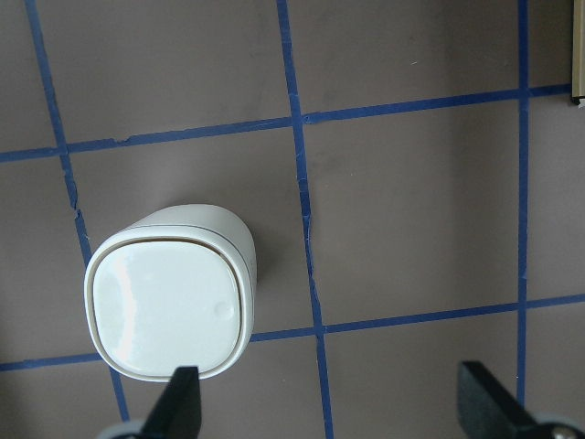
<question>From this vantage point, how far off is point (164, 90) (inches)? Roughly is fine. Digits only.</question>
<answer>17</answer>
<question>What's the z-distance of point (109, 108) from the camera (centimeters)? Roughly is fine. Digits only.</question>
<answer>43</answer>
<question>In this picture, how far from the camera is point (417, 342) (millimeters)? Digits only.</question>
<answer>499</answer>
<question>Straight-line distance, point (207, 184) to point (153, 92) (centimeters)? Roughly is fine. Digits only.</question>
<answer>11</answer>
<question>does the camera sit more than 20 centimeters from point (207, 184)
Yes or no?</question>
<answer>Yes.</answer>
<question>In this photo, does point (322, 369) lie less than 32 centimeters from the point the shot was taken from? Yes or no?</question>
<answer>No.</answer>
